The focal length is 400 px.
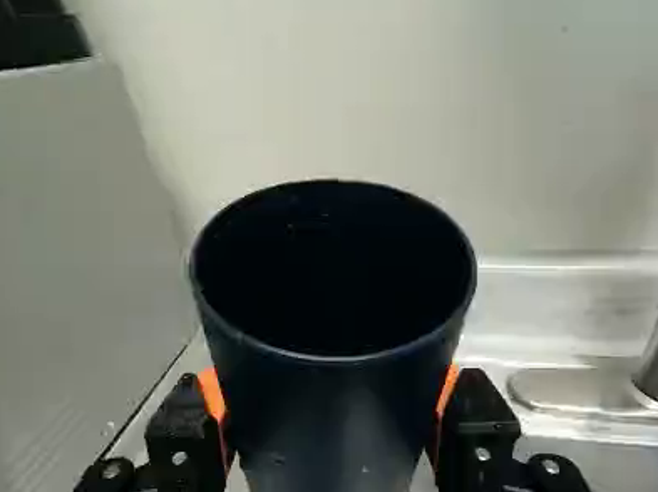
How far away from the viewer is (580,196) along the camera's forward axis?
400 millimetres

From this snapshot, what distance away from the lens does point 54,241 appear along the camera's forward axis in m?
0.300

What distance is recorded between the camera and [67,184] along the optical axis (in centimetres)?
31.5

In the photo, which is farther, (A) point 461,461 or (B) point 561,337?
(B) point 561,337

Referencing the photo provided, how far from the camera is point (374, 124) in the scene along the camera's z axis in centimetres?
41.5

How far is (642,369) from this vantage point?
13.72 inches

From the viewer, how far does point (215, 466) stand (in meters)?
0.125

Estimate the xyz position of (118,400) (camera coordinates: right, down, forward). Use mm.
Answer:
(-193, 142, 353)

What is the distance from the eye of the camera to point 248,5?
393 mm

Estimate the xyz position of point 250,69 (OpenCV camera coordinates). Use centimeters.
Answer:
(-7.9, -17.6, 41.8)

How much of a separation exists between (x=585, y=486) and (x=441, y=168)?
34.6cm

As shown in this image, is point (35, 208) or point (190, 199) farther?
point (190, 199)

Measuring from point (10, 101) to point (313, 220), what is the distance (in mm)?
261

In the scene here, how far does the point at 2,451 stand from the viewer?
0.252 m

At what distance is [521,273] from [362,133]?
8.73 inches

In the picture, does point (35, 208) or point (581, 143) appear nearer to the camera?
point (35, 208)

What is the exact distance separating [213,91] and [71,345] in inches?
11.20
